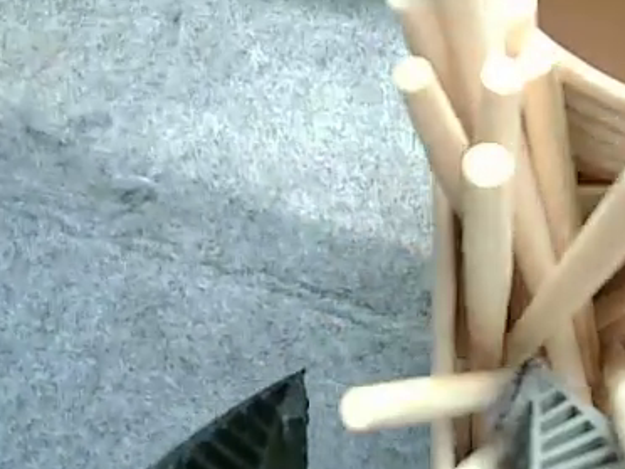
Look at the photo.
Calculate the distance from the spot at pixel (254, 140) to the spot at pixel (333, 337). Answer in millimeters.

Straight line: 77 millimeters.

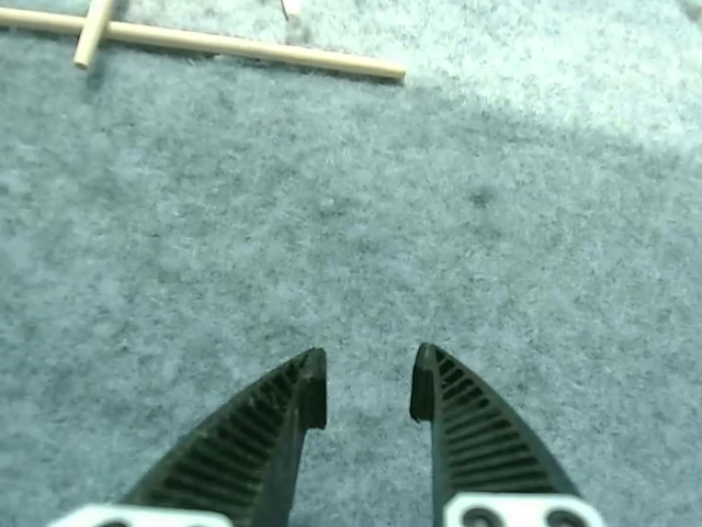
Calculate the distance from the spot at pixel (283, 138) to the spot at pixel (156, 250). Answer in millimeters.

Straight line: 58 millimeters.

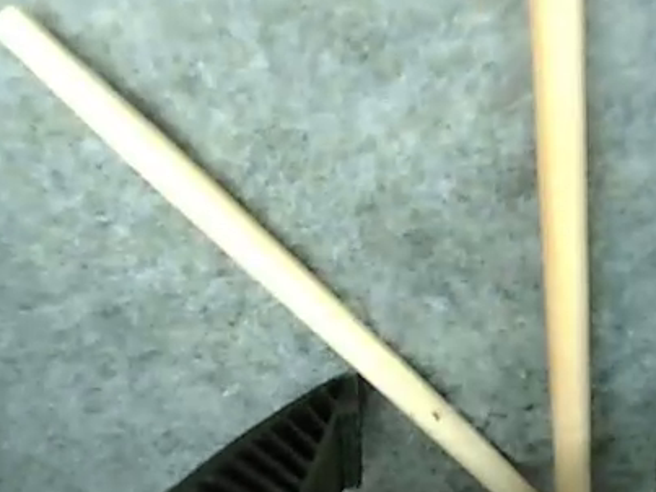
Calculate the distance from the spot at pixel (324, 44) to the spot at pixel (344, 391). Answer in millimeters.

Straight line: 53 millimeters.

